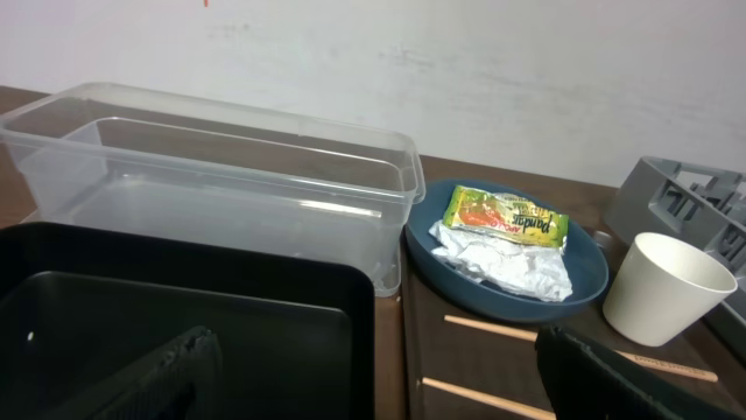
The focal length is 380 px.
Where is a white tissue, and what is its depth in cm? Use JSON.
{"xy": [525, 267], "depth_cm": 37.2}
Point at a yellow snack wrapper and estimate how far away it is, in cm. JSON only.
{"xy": [498, 215], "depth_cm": 44.0}
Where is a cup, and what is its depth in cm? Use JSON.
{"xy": [671, 281], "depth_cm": 30.1}
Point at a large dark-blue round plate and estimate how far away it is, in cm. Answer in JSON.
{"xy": [501, 305], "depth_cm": 30.6}
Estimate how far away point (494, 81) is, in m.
0.577
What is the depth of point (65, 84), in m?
0.577
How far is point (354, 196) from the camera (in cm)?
29.0
